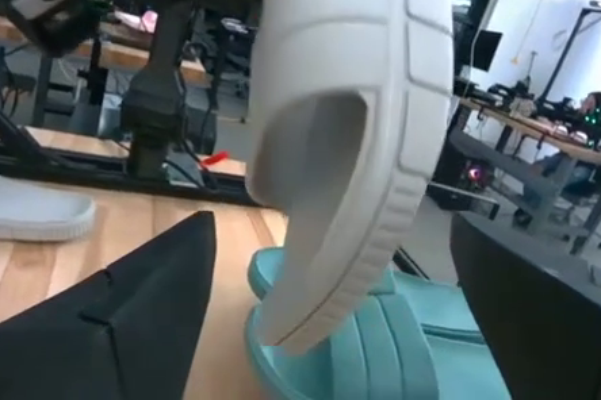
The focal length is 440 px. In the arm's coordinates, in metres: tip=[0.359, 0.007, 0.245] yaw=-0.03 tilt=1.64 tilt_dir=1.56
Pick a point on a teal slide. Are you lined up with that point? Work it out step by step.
Teal slide: at (436, 299)
Where the gripper would land if it went straight down: below the image
Offset right in the image ~ 0.182 m
Offset up in the image ~ 0.292 m
Image right, in the arm's axes = (cos(yaw), sin(yaw)) = (cos(-0.03), sin(-0.03)) = (1.000, -0.030)
Image up, in the arm's axes = (-sin(yaw), cos(yaw)) = (0.030, 1.000)
Move = offset right * image right + offset up * image up = 0.182 * (1.000, -0.030) + 0.292 * (0.030, 1.000) = (0.191, 0.287) m
New position = tip + move = (0.359, 0.007) + (0.191, 0.287) = (0.550, 0.294) m
Distance to move = sqrt(0.191**2 + 0.287**2) = 0.345 m
Lined up (within 0.02 m)? 0.345 >= 0.02, so no
